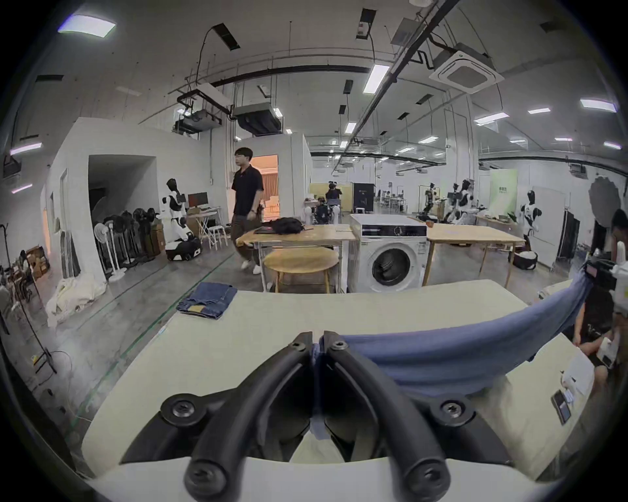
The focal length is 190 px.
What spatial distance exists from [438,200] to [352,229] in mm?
5748

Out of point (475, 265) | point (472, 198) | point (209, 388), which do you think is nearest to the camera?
point (209, 388)

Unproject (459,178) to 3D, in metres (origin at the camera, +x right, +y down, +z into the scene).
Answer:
(5.010, -2.533, 4.816)

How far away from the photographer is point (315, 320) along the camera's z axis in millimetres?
758

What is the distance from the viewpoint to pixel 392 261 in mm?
1536

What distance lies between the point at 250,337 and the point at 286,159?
20.088 ft

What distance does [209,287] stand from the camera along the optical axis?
0.906 metres

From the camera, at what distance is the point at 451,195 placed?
4.263 metres

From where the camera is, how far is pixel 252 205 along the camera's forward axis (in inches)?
86.38

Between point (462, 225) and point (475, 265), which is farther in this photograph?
point (475, 265)

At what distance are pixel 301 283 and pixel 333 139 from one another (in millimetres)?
7373

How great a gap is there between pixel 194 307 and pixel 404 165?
27.747 feet

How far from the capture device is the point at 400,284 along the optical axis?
1.527 meters

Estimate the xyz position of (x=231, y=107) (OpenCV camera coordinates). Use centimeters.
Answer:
(-245.6, -427.1, 407.4)

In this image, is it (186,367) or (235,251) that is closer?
(186,367)

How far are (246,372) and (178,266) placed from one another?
3224 millimetres

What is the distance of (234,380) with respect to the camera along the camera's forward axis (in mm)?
445

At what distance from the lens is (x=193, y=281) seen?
7.514 feet

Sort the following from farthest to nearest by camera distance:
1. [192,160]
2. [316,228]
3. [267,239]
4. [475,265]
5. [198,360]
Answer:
[192,160]
[475,265]
[316,228]
[267,239]
[198,360]

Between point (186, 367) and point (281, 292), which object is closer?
point (186, 367)

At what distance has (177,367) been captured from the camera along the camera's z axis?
44.1 cm

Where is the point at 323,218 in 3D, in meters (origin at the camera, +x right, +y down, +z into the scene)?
(0.134, -0.492, 2.751)

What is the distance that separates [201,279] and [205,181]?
4228 mm
